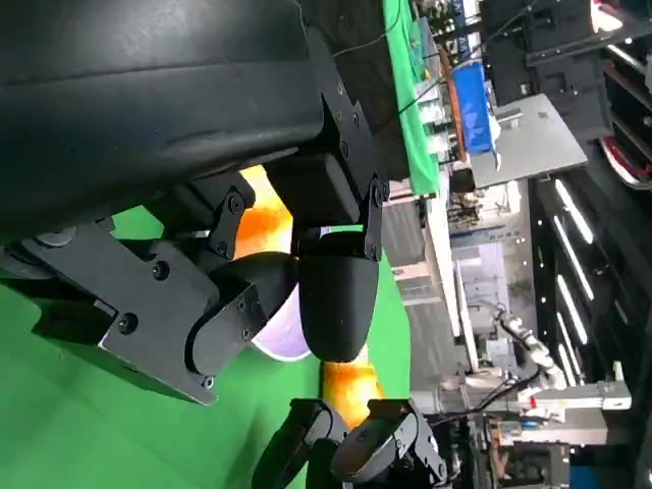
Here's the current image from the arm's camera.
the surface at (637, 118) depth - 14.5 feet
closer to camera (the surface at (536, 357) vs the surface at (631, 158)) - The surface at (536, 357)
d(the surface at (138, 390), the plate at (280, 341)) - 0.4 feet
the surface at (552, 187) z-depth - 16.2 feet
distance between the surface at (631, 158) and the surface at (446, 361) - 11.8 feet
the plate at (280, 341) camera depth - 1.0 feet
